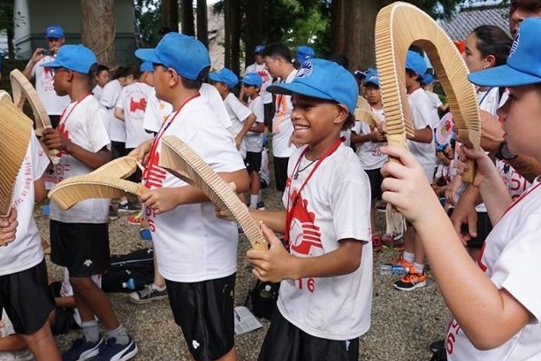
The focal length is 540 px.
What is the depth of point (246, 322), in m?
4.246
